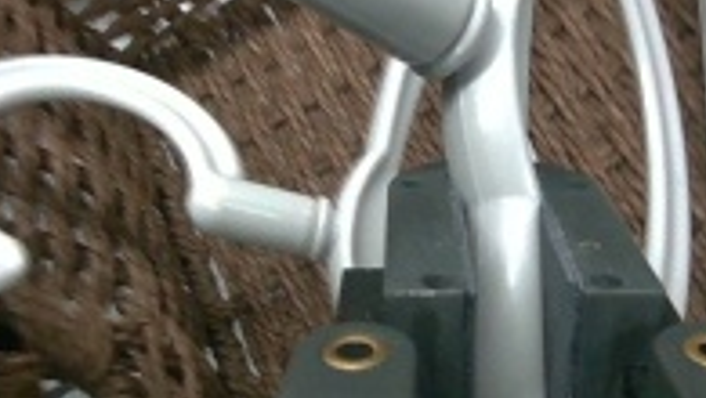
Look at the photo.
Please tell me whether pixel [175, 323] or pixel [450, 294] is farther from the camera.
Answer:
pixel [175, 323]
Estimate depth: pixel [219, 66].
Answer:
11.0 inches
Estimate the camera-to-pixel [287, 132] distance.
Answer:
10.2 inches
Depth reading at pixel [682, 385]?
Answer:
2.6 inches
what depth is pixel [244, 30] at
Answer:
11.1 inches
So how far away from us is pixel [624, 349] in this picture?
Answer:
3.0 inches
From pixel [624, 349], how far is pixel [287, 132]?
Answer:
7.6 inches
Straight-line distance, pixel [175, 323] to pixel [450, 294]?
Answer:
5.7 inches
